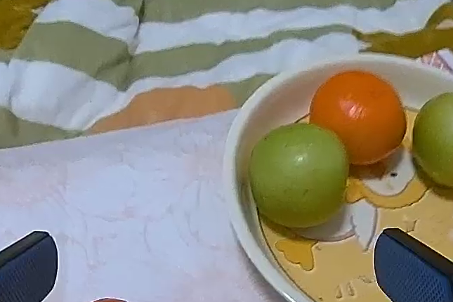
**Question:** Compared to the orange at 355,105, is the green apple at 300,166 down or up on screen?
**Answer:** down

**Question:** Is the green apple less broad than 8 cm? Write 1 for yes and 0 for no.
**Answer:** 1

**Question:** Does the green apple need moving right or left to be centred horizontally in the frame?
**Answer:** left

